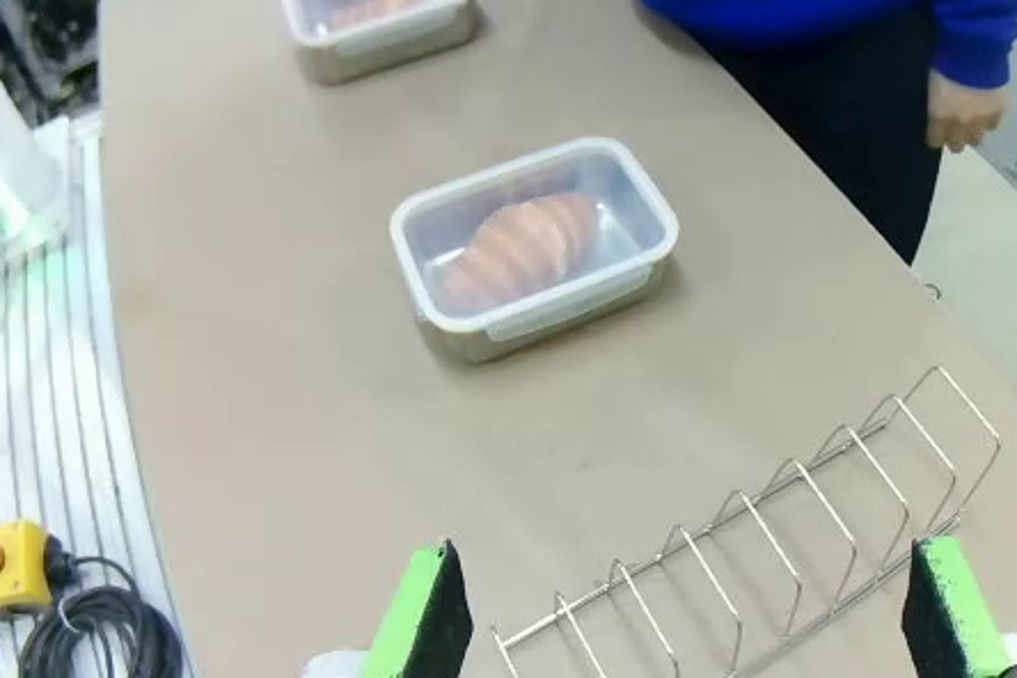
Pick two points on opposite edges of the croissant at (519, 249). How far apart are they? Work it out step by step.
Physical span ≈ 12.5 cm
Opposite edges: (447, 274), (597, 224)
Apparent span = √((597 − 447)² + (274 − 224)²) = 158 px
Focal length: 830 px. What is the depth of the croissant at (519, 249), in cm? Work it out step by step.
Distance from the camera = focal length × physical span ÷ apparent span = 830 × 12.5 ÷ 158 = 65.7 cm
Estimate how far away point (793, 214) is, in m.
0.673
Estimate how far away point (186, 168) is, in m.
0.704
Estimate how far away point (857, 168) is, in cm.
84.3
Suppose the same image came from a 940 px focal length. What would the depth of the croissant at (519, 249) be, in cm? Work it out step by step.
Distance from the camera = focal length × physical span ÷ apparent span = 940 × 12.5 ÷ 158 = 74.4 cm
